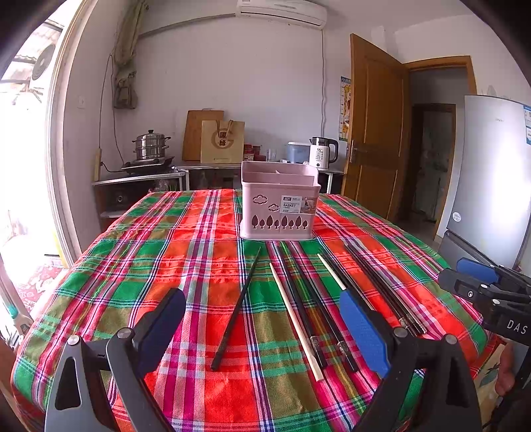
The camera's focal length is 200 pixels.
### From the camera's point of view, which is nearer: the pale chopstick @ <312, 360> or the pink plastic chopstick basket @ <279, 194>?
The pale chopstick, by the look of it.

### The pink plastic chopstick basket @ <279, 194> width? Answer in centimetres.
Something like 14 centimetres.

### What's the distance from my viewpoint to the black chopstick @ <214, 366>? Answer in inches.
The black chopstick @ <214, 366> sits about 6 inches away.

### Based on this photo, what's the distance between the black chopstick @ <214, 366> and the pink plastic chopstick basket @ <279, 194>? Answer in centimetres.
Around 29 centimetres, point to point.

